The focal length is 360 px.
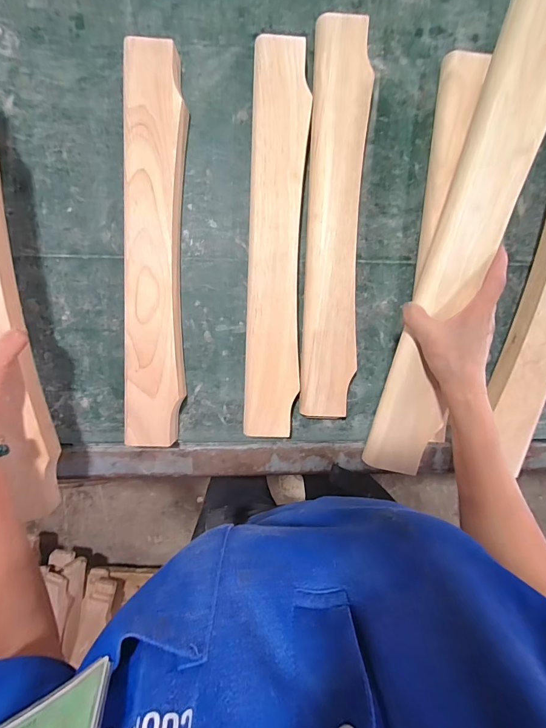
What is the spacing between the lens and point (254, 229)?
0.454 meters

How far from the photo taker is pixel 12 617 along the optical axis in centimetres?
29.1

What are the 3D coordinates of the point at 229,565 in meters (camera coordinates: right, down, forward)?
(-0.025, 0.117, 0.210)

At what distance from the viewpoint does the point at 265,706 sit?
5.96 inches

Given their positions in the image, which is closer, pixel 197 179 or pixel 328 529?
pixel 328 529

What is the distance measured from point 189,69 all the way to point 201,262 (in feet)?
0.785

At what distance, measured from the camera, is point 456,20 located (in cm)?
46.3

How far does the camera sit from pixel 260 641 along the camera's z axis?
17.6 centimetres

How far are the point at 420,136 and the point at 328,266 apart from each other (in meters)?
0.217

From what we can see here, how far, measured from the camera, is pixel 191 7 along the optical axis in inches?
17.69

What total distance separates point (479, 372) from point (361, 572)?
23.6cm

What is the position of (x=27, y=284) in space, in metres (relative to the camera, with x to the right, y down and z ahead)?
(-0.317, -0.102, 0.471)

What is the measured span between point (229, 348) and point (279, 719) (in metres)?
0.387

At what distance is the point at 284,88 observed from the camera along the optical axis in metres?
0.438

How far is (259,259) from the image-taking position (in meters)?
0.458

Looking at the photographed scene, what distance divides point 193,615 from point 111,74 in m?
0.581

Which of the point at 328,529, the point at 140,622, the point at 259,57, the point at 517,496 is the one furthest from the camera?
the point at 259,57

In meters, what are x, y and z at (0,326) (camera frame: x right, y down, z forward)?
(-0.289, -0.040, 0.386)

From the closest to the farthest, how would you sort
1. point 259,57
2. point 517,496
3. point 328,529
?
1. point 328,529
2. point 517,496
3. point 259,57

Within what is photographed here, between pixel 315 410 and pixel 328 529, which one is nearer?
pixel 328 529

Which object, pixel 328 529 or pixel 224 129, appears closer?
pixel 328 529

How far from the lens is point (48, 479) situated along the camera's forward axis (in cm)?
40.8

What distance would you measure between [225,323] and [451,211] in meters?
0.293
